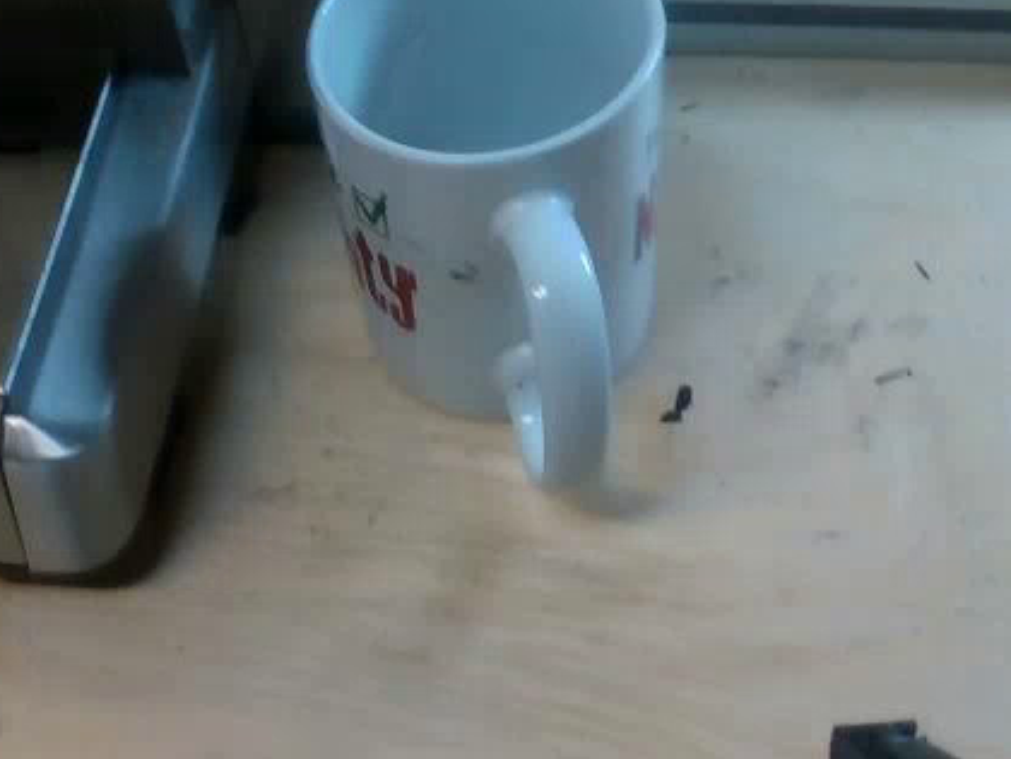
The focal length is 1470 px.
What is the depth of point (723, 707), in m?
0.349
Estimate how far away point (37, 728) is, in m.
0.368
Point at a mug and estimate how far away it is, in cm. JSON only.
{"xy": [475, 165], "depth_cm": 31.7}
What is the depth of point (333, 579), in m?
0.380
